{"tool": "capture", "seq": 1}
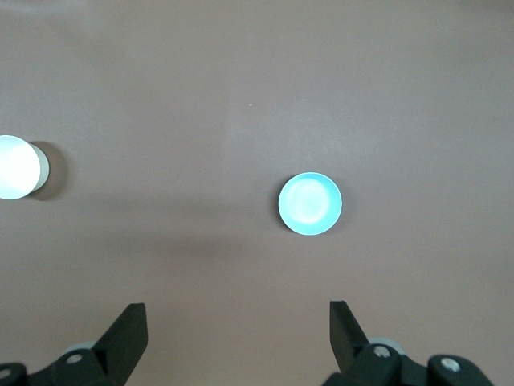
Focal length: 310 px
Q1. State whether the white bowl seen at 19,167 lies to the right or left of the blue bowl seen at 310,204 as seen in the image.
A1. left

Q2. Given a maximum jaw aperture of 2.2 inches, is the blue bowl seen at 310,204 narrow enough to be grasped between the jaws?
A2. no

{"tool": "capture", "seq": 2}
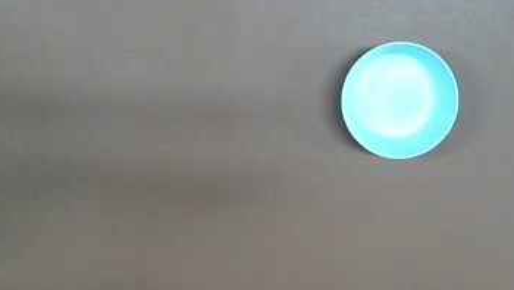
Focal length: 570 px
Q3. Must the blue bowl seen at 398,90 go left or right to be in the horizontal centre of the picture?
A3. left

